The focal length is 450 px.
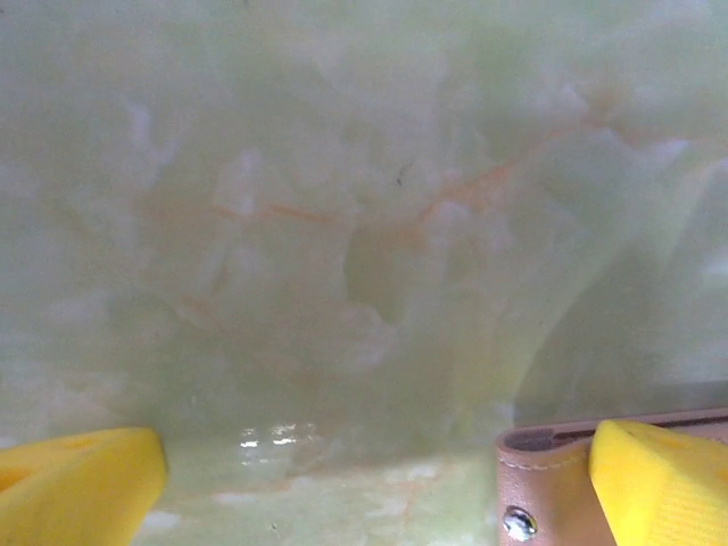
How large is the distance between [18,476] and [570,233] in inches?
4.21

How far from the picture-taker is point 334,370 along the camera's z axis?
0.307 ft

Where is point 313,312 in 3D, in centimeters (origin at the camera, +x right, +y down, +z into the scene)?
(-1.0, 0.8, 9.0)

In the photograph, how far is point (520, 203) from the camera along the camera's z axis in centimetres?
9.1

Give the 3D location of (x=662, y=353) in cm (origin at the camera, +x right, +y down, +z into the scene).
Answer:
(7.0, 1.9, 10.3)

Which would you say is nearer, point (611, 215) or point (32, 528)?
point (32, 528)

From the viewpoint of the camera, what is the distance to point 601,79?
0.288ft

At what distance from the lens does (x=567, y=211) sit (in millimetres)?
93

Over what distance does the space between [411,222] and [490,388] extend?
0.04 meters

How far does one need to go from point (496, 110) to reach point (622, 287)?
0.158 ft

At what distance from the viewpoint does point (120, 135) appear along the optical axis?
7.9 centimetres

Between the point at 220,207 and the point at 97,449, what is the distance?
47 mm

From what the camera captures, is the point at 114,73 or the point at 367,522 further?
the point at 367,522

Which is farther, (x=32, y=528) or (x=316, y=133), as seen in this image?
(x=316, y=133)

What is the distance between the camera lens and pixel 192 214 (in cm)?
8.3

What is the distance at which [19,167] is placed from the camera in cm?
7.8

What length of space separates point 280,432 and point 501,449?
4.7 centimetres

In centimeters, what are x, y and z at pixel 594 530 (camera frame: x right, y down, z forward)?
(4.8, 5.4, 9.2)

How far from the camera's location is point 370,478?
0.10 meters

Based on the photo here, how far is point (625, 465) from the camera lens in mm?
78
